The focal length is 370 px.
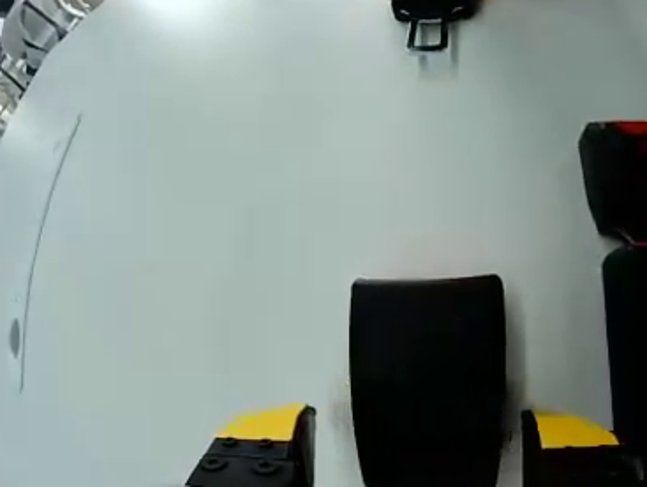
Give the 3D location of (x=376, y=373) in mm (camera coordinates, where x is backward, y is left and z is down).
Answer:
(-115, -16, 42)

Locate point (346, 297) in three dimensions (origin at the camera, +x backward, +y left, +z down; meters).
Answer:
(-0.159, -0.009, 0.023)

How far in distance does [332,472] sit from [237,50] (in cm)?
27.0

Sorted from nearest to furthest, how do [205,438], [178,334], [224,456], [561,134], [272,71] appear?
[224,456], [561,134], [205,438], [178,334], [272,71]

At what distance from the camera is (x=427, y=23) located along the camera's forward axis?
0.618 feet

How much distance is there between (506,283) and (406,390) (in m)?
0.061

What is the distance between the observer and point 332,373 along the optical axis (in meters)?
0.151

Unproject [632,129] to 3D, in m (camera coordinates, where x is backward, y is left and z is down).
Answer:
(-0.102, -0.115, -0.044)

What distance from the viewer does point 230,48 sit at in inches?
9.99

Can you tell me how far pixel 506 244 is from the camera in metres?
0.139

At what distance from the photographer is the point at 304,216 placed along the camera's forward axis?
179 mm

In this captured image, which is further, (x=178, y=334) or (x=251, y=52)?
(x=251, y=52)

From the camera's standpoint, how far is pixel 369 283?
126mm

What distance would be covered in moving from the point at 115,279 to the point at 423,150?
206 millimetres

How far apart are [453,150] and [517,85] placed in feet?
0.171

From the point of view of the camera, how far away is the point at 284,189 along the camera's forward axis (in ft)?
0.617

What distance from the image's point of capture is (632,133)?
10.1cm

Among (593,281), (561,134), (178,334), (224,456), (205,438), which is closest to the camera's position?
(224,456)

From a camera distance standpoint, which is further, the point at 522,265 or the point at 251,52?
the point at 251,52

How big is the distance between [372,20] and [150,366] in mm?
247

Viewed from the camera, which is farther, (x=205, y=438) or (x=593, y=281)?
(x=205, y=438)

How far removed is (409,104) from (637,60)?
0.137 metres

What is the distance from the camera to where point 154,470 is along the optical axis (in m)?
0.172
